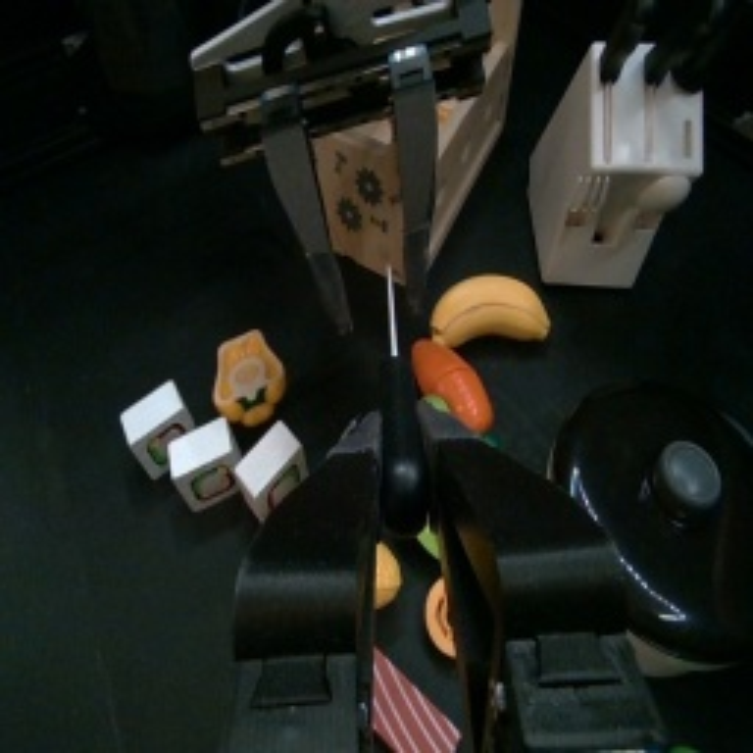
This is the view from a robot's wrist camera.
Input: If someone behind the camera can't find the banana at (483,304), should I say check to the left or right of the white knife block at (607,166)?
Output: left
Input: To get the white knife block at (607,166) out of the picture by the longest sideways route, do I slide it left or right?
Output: left
